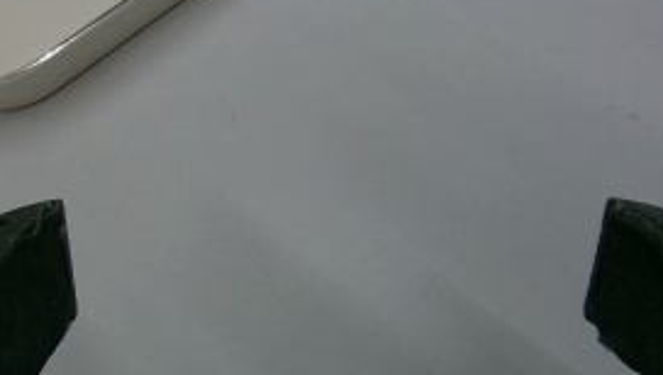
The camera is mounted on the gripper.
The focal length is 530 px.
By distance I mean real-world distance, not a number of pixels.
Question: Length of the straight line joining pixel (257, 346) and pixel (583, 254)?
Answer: about 3.3 inches

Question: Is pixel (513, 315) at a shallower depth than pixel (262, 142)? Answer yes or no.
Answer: yes

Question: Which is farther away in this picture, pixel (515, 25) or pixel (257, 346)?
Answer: pixel (515, 25)

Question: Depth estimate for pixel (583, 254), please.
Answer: about 5.4 inches

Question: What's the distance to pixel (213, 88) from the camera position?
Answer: about 6.7 inches

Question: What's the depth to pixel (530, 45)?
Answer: about 7.0 inches

